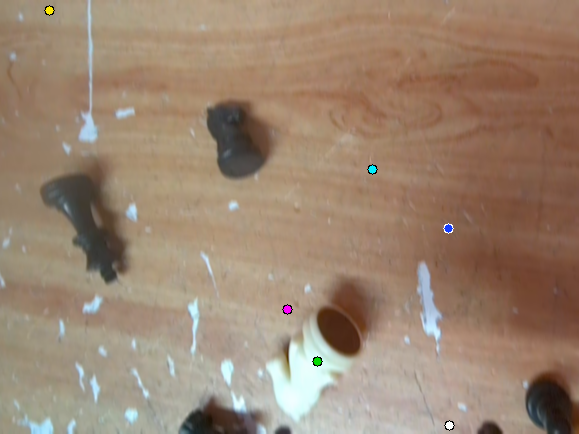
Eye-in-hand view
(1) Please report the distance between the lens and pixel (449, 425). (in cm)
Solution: Looks like 14.9 centimetres.
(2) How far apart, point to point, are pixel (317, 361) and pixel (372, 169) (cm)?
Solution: Just about 7.3 centimetres.
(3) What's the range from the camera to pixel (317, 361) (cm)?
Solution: Roughly 15.0 centimetres from the viewpoint.
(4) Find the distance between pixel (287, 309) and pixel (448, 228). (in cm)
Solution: I'd say 7.4 centimetres.
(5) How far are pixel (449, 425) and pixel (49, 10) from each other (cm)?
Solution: Roughly 25.9 centimetres.
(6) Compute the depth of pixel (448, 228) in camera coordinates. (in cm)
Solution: 15.2 centimetres.
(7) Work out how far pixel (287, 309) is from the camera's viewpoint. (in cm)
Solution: About 17.9 centimetres from the camera.
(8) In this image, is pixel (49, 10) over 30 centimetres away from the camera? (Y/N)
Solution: N
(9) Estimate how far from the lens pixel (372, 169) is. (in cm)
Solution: Somewhere near 16.5 centimetres.
